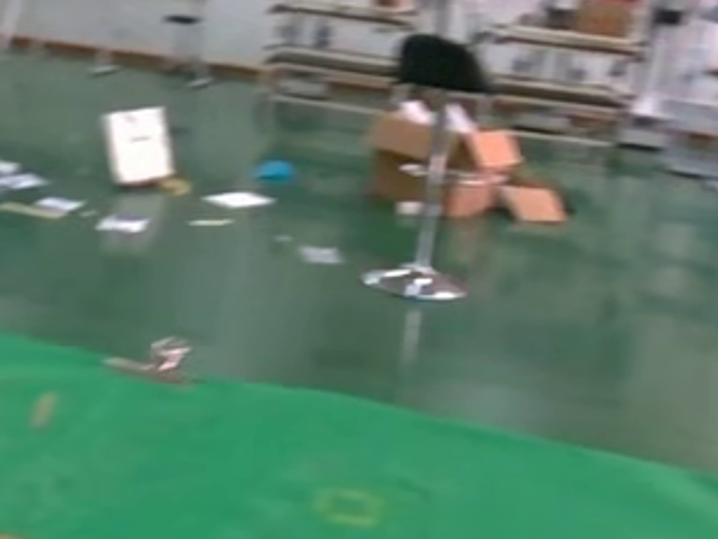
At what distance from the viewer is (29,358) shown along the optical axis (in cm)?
74.3

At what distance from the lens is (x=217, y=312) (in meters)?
3.087

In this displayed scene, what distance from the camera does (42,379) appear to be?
0.710m

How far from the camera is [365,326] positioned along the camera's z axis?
10.442 feet

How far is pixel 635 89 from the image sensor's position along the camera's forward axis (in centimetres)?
562.2

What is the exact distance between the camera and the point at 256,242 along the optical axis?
380.6 centimetres

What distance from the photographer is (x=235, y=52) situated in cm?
596.5

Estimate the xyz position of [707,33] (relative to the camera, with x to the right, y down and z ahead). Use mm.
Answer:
(2027, -1374, 5497)

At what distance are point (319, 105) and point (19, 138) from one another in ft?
6.627

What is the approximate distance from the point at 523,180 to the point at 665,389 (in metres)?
2.296

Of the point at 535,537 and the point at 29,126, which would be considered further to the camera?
the point at 29,126

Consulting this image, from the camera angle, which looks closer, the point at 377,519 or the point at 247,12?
the point at 377,519

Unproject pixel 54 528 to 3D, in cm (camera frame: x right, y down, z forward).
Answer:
(-18.3, 15.6, 53.0)

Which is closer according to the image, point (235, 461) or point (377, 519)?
point (377, 519)

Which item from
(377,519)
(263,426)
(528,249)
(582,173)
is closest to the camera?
(377,519)

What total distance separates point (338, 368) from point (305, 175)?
211.5 cm

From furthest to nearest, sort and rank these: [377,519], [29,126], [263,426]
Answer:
[29,126]
[263,426]
[377,519]

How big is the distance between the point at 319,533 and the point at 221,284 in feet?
9.203

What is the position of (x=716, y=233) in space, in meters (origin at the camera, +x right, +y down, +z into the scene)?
(1.848, -0.183, 4.845)

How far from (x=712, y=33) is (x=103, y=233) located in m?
3.806

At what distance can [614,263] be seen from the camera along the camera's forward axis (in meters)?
4.240

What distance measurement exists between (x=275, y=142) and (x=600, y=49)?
200.9cm

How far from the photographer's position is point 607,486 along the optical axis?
2.213 feet
